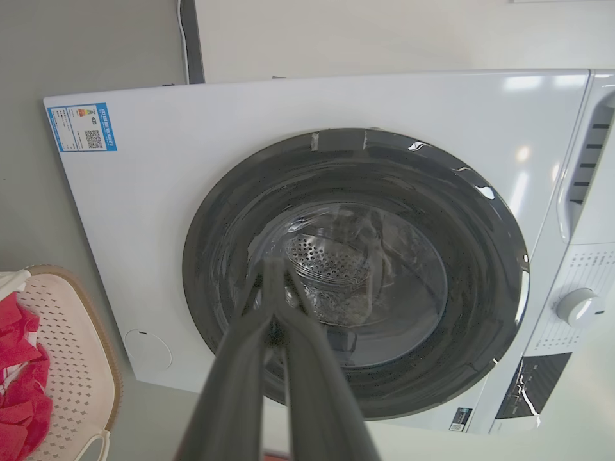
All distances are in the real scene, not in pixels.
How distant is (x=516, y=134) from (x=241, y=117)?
0.35 metres

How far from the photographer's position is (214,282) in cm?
52.7

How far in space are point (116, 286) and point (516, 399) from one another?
2.535 ft

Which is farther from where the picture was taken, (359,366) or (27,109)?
(359,366)

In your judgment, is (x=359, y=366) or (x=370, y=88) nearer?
(x=370, y=88)

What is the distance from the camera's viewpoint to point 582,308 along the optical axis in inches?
19.11

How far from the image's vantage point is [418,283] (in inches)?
20.28

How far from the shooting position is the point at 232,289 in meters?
0.53

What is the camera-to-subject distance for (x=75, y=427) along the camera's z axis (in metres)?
0.40

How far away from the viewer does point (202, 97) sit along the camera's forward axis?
431mm

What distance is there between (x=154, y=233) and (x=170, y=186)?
3.83 inches

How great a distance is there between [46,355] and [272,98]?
49.5cm

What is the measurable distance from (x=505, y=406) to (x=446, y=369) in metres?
0.20

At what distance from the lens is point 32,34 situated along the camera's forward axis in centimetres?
39.8

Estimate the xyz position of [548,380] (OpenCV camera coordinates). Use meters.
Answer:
(0.417, 0.259, 0.550)

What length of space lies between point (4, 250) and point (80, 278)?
148 millimetres

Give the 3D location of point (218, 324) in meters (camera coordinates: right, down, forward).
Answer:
(-0.161, 0.170, 0.546)

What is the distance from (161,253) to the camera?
1.790 ft

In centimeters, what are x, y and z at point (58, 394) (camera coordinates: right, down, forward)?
(-37.4, 24.7, 41.5)

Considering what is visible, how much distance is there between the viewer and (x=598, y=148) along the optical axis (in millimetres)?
414
